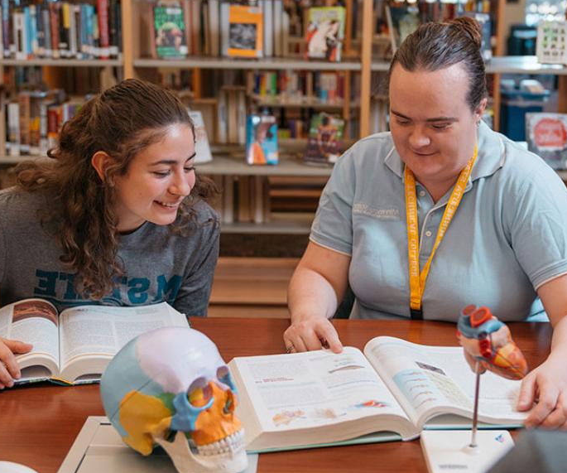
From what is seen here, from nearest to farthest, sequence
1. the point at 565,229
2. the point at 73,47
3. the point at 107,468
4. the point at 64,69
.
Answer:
the point at 107,468
the point at 565,229
the point at 73,47
the point at 64,69

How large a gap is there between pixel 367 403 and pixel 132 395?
360mm

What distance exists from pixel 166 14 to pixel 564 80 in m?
1.90

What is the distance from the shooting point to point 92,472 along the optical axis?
113 centimetres

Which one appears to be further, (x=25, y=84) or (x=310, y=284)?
(x=25, y=84)

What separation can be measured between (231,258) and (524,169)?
2.40 metres

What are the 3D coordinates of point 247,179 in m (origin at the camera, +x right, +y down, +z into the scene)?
(-0.17, -0.27, 3.92)

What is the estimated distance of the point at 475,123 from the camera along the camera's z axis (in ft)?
5.66

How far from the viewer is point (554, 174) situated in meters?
1.77

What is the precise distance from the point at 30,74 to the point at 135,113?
2789mm

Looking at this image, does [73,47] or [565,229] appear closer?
[565,229]

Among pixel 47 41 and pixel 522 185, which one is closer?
pixel 522 185

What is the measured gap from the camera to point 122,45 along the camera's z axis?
360 cm

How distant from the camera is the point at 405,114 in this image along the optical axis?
5.53 feet

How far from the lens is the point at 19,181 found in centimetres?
182

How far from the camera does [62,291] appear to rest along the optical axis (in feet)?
5.74

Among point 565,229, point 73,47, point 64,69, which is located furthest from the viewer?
point 64,69

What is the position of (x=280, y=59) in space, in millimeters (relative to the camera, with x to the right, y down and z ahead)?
(-15, -790, 3682)

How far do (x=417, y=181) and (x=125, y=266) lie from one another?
0.66 meters

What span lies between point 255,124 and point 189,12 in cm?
60

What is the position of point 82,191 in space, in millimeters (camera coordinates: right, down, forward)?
(-423, -94, 1754)

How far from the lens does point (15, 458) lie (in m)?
1.17

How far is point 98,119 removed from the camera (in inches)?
69.1
